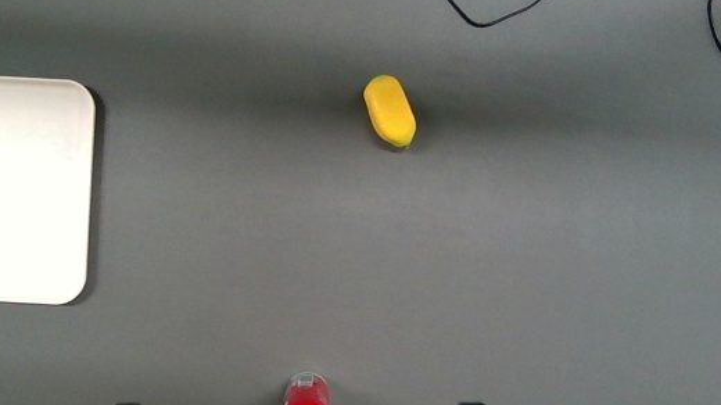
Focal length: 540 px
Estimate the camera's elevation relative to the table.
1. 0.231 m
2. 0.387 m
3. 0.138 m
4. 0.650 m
4

